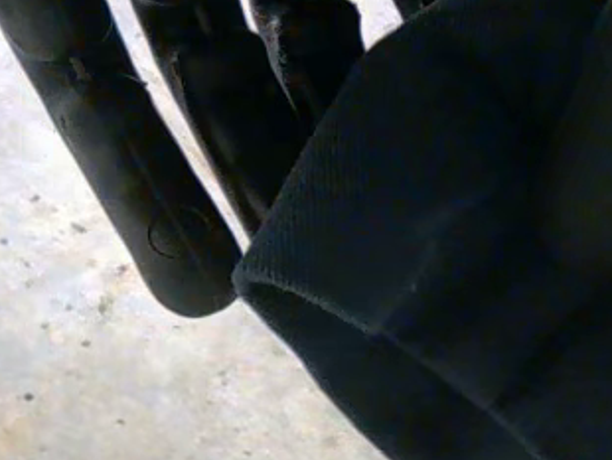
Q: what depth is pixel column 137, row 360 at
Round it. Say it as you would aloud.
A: seventy-three centimetres
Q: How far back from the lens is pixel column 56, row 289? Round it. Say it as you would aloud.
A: seventy-six centimetres
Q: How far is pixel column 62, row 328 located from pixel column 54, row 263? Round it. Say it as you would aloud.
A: seven centimetres
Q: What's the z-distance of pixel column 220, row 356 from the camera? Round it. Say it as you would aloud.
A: seventy-three centimetres
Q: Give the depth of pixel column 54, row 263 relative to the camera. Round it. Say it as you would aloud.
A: seventy-eight centimetres
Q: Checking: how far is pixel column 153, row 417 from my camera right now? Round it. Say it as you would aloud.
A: seventy centimetres
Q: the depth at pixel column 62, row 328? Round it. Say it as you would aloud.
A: seventy-five centimetres
